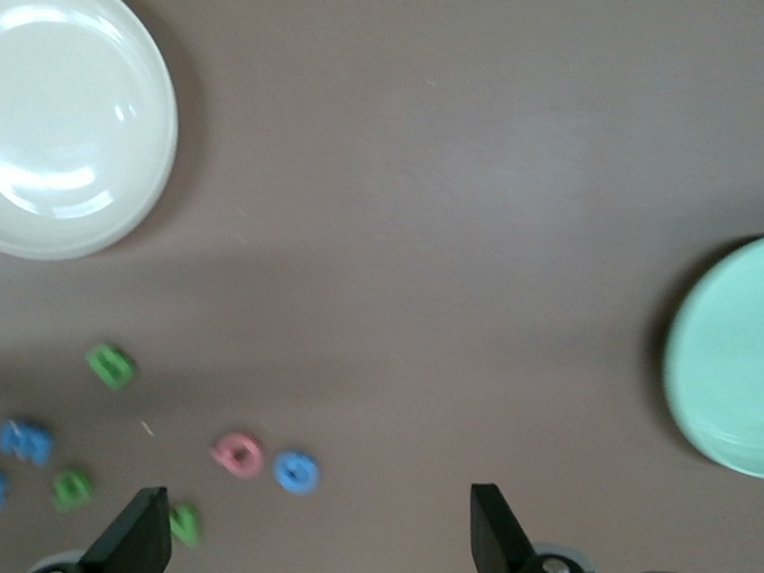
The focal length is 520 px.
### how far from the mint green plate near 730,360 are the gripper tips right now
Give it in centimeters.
40.1

